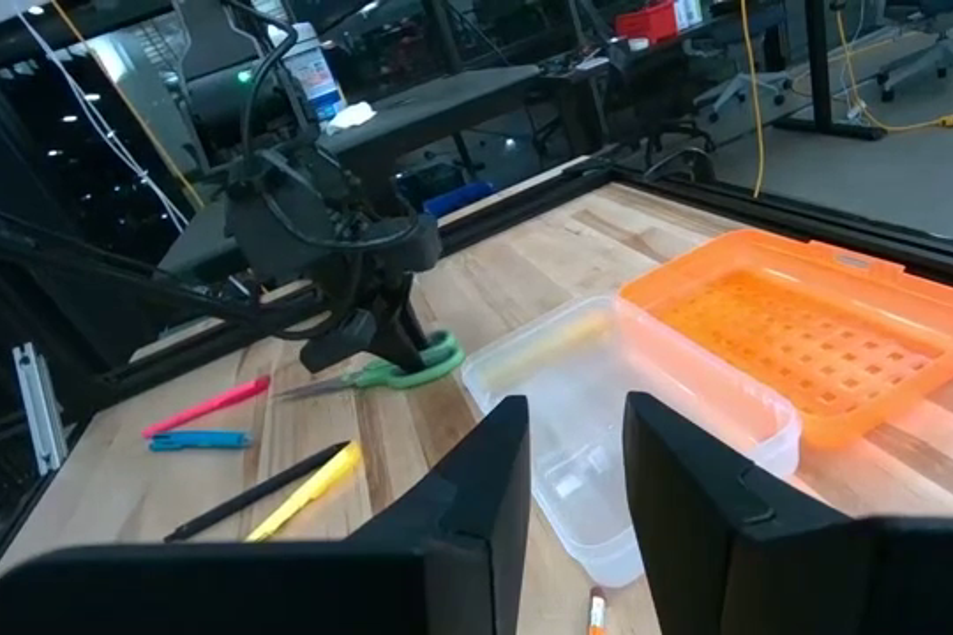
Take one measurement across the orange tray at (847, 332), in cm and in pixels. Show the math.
True size ≈ 22.8 cm
Edges: (648, 275), (938, 386)
Apparent size = √((938 - 648)² + (386 - 275)²) = 311 px
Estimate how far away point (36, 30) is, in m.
2.87
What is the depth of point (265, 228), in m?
0.35
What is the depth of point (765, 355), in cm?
37.4
